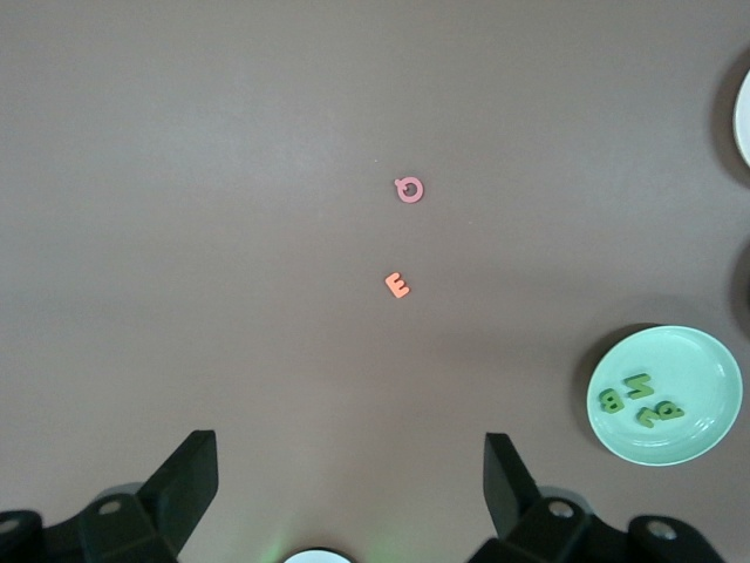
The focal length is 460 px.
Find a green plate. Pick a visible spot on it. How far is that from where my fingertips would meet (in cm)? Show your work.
Where the fingertips would meet: pixel (350, 458), depth ≈ 16.4 cm
Green plate: pixel (694, 361), depth ≈ 60.9 cm
Forward = object depth - fingertip depth = 60.9 - 16.4 = 44.5 cm
Right of the fingertips ≈ 43.7 cm
Down from the fingertips ≈ 4.0 cm
Distance = √(forward² + right² + down²) = √(44.5² + 43.7² + 4.0²) = 62.5 cm
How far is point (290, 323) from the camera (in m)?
0.637
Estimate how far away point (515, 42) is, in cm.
55.6
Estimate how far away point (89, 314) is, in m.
0.652
